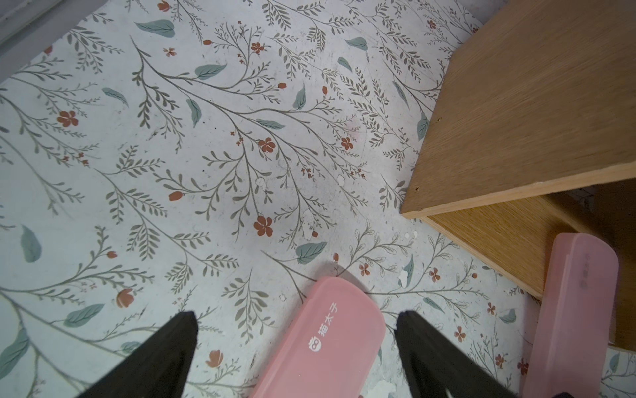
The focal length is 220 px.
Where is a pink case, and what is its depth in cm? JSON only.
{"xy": [321, 364], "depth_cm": 18.7}
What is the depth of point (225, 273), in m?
0.19
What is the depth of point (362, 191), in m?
0.24
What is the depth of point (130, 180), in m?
0.18
